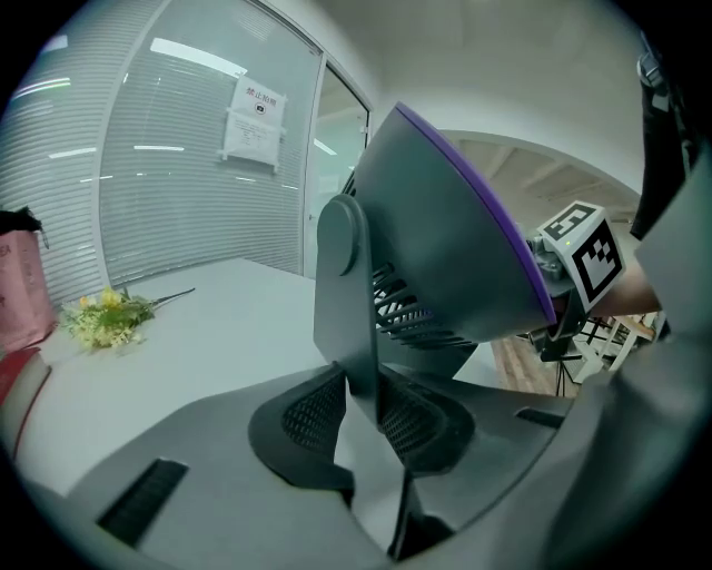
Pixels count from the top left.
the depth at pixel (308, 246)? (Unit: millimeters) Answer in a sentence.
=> The range from the camera to pixel (308, 246) is 1242 mm.
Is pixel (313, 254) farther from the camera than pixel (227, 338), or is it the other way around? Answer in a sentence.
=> For pixel (313, 254) versus pixel (227, 338), the deeper object is pixel (313, 254).
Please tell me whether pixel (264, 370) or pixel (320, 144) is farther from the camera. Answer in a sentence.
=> Comparing how far pixel (264, 370) and pixel (320, 144) are from the camera, the farther is pixel (320, 144).
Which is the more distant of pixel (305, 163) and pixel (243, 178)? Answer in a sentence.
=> Between pixel (305, 163) and pixel (243, 178), the object deeper in the scene is pixel (305, 163).
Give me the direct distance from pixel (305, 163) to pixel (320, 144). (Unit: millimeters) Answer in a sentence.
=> The distance separating pixel (305, 163) and pixel (320, 144) is roughly 431 mm.
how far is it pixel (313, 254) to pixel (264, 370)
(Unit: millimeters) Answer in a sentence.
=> The segment joining pixel (313, 254) and pixel (264, 370) has a length of 1222 mm.
